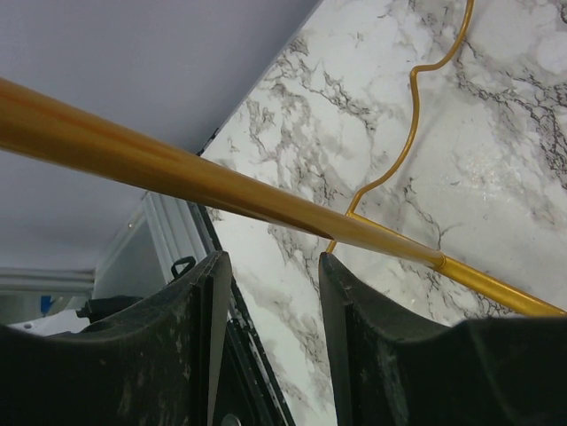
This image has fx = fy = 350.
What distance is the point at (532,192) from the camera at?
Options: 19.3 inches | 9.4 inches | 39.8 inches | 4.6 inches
9.4 inches
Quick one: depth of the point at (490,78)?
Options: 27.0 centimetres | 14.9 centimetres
27.0 centimetres
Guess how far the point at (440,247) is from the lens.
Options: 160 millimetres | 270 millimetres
270 millimetres
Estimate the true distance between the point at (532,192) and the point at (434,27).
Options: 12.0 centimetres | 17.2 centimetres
17.2 centimetres
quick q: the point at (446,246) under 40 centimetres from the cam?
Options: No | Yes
Yes
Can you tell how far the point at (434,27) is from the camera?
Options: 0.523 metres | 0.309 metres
0.309 metres
